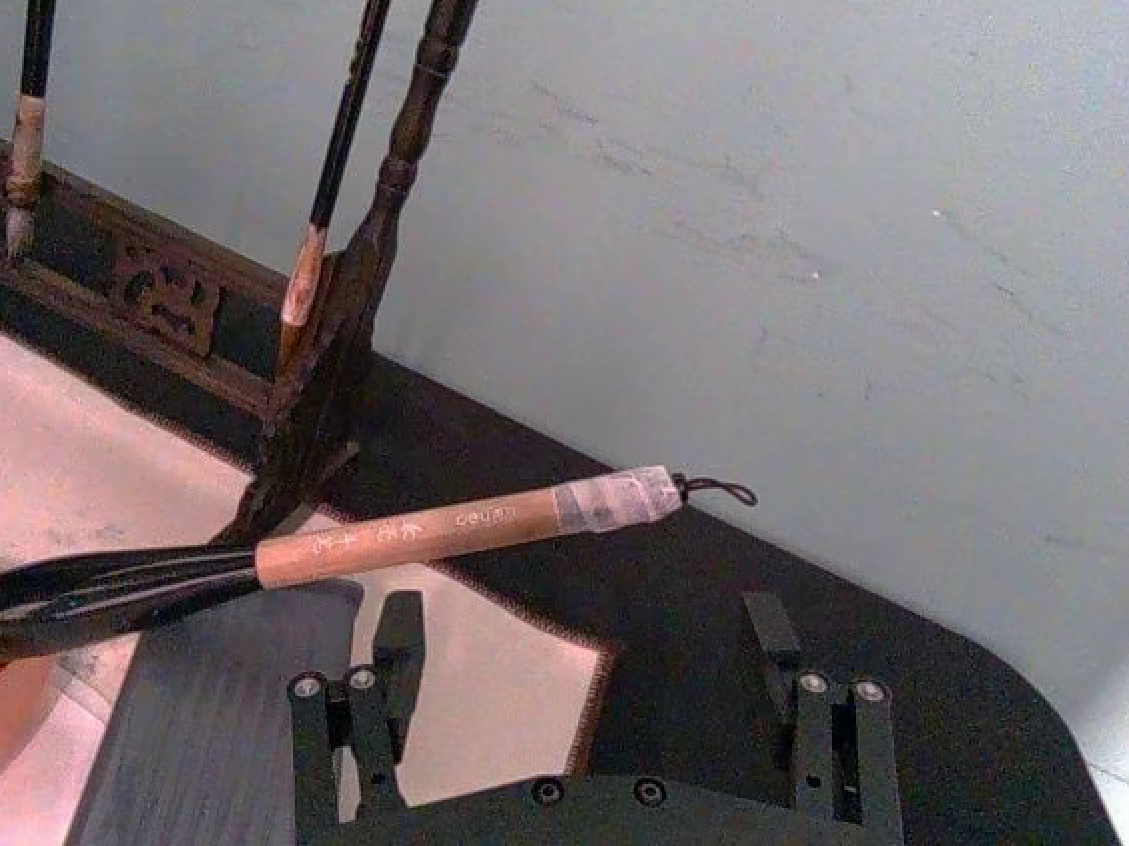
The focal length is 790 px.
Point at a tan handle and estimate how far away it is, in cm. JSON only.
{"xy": [623, 497], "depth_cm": 20.7}
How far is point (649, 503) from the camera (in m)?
0.206
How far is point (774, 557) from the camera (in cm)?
44.8
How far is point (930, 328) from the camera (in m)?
0.402
